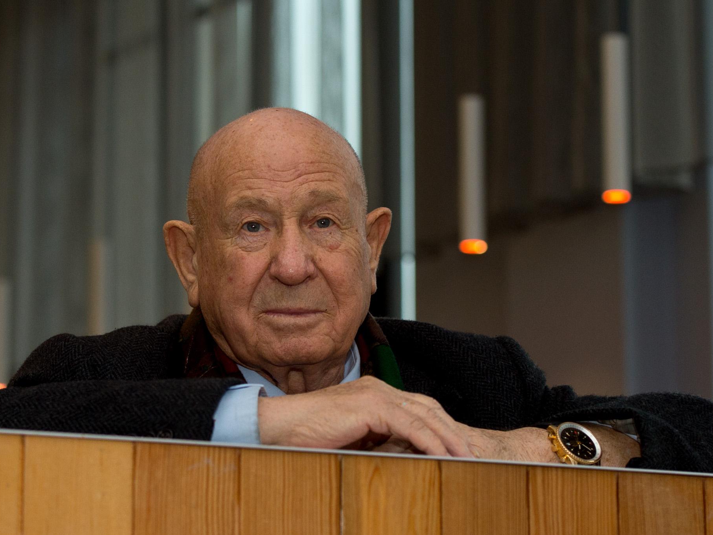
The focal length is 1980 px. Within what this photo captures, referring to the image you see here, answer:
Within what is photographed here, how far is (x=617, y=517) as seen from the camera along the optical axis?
212 centimetres

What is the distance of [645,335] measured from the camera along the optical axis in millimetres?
7686

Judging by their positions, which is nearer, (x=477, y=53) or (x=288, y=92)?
(x=477, y=53)

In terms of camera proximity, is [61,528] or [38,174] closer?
[61,528]

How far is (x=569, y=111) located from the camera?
790 centimetres

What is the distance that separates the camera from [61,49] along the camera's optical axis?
14.3m

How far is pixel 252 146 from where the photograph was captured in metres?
3.53

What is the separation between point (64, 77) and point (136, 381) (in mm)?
11825

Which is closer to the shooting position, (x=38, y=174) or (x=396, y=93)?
(x=396, y=93)

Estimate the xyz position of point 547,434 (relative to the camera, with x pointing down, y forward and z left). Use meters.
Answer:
(0.28, 3.28, -0.32)

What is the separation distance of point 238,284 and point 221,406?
34.6 inches

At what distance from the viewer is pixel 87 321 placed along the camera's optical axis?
39.3ft

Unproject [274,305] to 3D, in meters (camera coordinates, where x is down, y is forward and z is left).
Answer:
(0.07, 3.42, 0.14)

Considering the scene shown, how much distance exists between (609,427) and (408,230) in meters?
6.37

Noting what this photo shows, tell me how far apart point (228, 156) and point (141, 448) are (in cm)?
161

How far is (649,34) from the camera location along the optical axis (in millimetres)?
7323

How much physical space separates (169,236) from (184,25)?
330 inches

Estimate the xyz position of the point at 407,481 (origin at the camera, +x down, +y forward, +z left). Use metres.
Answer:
(0.22, 2.03, -0.05)

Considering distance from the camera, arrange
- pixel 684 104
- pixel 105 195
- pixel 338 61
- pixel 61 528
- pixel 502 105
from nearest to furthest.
pixel 61 528 < pixel 684 104 < pixel 502 105 < pixel 338 61 < pixel 105 195

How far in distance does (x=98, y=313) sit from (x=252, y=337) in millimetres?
7424

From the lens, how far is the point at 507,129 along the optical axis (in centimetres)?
845

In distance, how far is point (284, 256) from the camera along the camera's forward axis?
11.0ft

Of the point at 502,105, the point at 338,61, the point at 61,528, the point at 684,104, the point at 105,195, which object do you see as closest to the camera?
the point at 61,528
